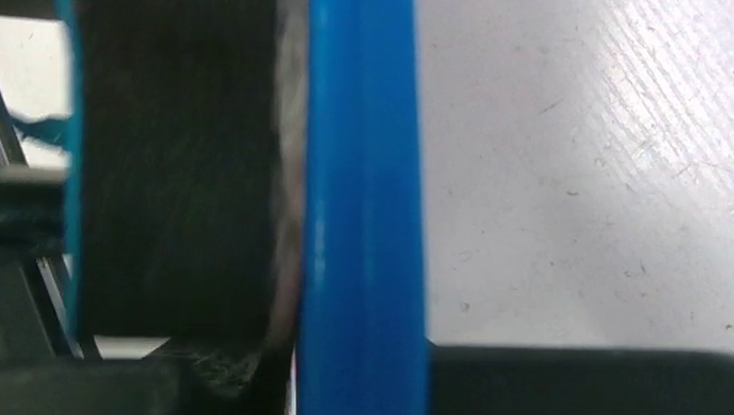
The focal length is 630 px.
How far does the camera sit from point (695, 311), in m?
It's roughly 0.245m from the lens.
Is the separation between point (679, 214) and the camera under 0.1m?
no
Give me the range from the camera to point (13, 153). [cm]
About 38.7cm from the camera.
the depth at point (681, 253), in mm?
Looks like 246mm.
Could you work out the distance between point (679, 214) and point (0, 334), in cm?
Close to 39.1cm.
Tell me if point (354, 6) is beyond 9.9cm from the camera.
no
